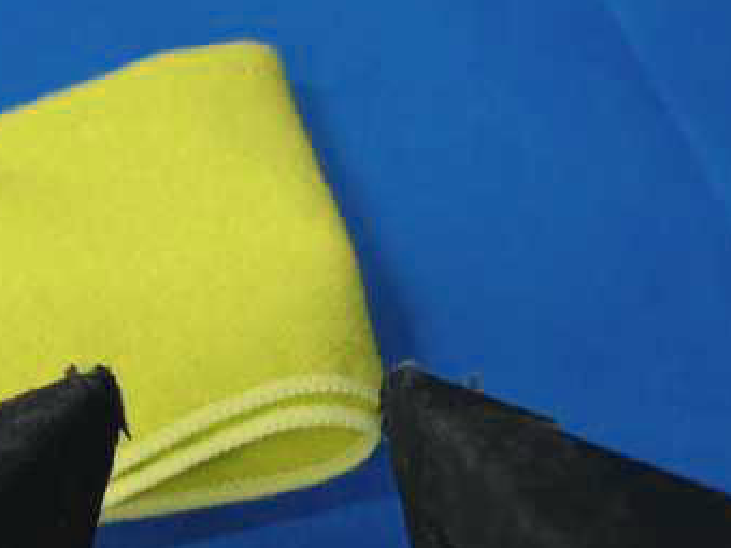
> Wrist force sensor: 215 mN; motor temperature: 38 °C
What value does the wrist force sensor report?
The wrist force sensor reports 215 mN.
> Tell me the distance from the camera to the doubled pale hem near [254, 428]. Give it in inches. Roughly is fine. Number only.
13
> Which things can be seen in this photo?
A folded yellow cloth, a blue surface and two dark gripper fingers are in view.
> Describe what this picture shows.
A folded yellow cloth with stitched edges lies on a blue surface, with the dark tips of a gripper on either side of its lower end.
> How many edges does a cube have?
A cube has 12 edges.
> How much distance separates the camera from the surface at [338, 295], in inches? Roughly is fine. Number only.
14
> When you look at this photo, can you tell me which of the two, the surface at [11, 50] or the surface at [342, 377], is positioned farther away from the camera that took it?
surface at [11, 50]
